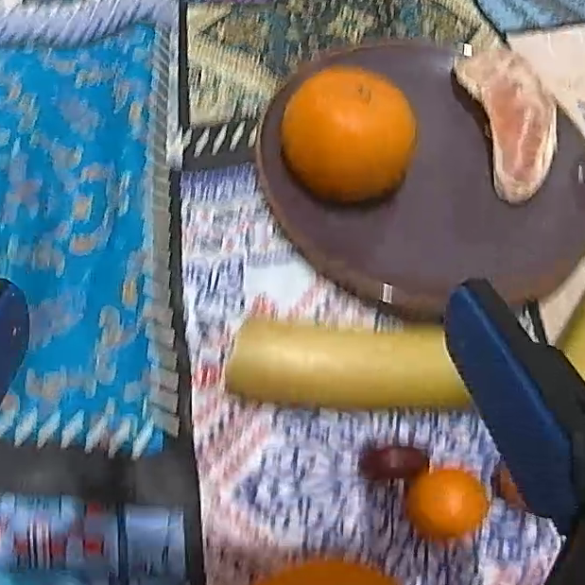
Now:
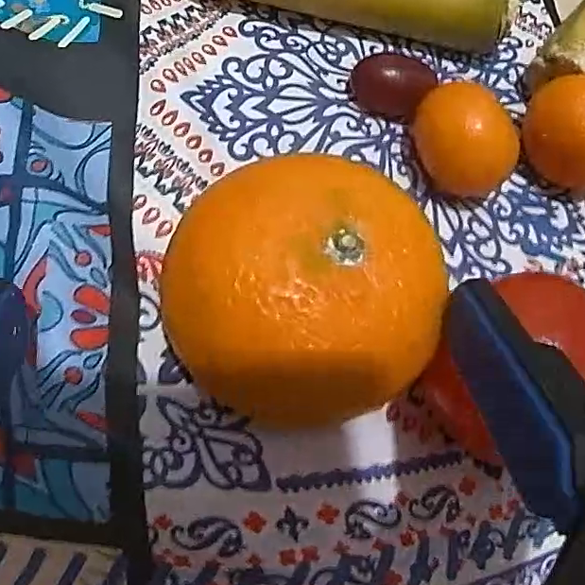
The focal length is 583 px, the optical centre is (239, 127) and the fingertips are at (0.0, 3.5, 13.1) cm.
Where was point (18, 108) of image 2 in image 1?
[114, 521]
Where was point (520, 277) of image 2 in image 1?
out of view
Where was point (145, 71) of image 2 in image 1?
[202, 477]
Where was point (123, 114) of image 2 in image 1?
[190, 514]
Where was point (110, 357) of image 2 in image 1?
out of view
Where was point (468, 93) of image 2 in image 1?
[451, 476]
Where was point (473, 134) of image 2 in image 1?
[453, 510]
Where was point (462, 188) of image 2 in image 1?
[445, 538]
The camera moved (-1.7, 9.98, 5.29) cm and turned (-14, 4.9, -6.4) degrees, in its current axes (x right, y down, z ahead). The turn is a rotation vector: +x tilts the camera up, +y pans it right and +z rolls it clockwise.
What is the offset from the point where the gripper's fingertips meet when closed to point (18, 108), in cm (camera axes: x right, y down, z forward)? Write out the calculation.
In image 1: (114, 521)
Lens distortion: too large to triangulate
Depth by eye ≈ 15.3 cm
Right of the camera ≈ -6.1 cm
Down from the camera ≈ -0.5 cm
From the fingertips = (right, down, depth) - fingertips = (-6.1, -0.5, 15.3) - (0.0, 3.5, 13.1) = (-6.1, -4.0, 2.2) cm
Between the fingers? no
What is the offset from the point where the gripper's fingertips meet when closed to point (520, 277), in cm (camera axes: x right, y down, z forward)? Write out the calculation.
In image 1: out of view, so can't triangulate
Depth by eye ≈ 12.1 cm
Right of the camera ≈ 6.5 cm
Down from the camera ≈ 3.5 cm
From the fingertips = (right, down, depth) - fingertips = (6.5, 3.5, 12.1) - (0.0, 3.5, 13.1) = (6.5, 0.0, -1.0) cm
Between the fingers? no
